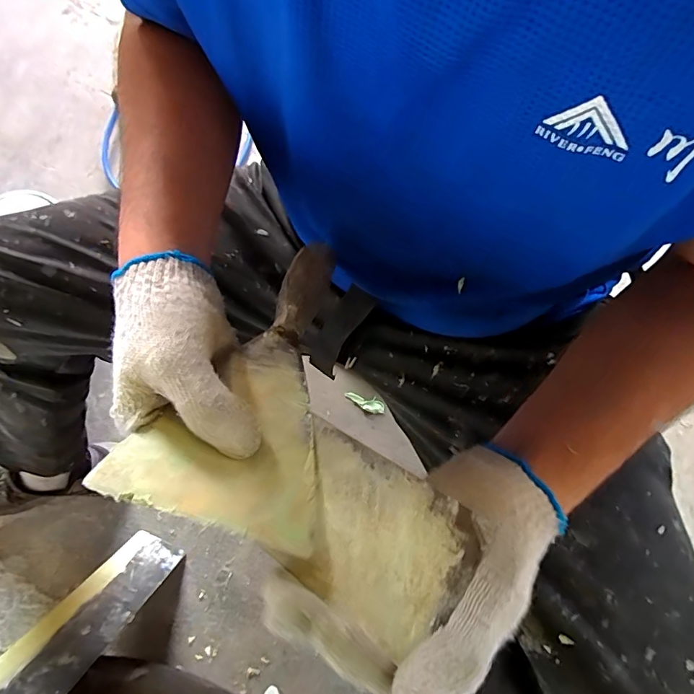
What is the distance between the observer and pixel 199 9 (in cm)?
24.7

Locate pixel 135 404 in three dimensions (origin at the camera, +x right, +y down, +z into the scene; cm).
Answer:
(-11.1, 3.0, 22.9)

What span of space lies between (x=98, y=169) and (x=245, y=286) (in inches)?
28.18

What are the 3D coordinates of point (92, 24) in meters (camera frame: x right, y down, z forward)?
(-0.585, -0.743, 1.007)

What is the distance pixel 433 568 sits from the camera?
0.661 ft

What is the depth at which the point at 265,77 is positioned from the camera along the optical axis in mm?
259

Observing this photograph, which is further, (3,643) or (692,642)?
(3,643)

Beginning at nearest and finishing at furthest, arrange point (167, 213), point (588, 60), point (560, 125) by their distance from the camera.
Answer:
1. point (588, 60)
2. point (560, 125)
3. point (167, 213)

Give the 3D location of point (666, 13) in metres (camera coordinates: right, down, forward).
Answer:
(0.098, -0.102, 0.134)

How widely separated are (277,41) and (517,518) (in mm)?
268

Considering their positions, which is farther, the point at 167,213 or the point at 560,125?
the point at 167,213

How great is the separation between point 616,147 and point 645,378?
0.142 metres

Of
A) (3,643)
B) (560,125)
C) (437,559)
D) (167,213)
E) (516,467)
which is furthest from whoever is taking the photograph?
(3,643)

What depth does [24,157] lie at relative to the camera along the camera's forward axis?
36.40 inches

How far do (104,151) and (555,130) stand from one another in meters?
0.962

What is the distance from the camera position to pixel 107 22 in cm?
99.9

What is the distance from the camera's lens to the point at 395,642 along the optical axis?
0.194 meters

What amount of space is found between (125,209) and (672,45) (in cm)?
26.9

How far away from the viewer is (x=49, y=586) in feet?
2.423

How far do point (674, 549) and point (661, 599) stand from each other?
0.038 m

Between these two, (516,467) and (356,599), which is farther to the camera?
(516,467)

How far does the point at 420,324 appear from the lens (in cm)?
36.7

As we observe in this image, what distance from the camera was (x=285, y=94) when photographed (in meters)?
0.257
